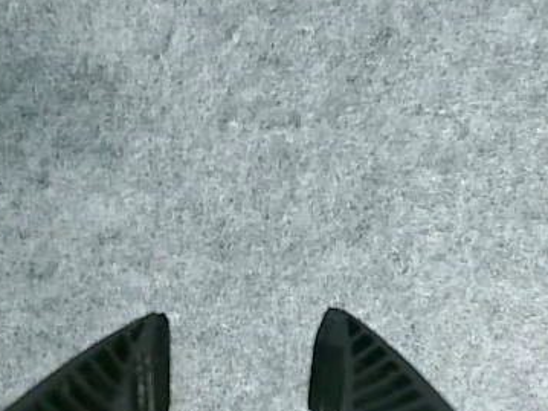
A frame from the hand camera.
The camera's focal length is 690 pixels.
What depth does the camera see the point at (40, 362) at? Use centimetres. 21.6 centimetres.
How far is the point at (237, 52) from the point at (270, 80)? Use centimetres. 1.3 centimetres.
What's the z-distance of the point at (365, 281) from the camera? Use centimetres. 21.9 centimetres.
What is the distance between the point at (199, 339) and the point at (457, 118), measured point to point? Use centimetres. 10.4 centimetres.
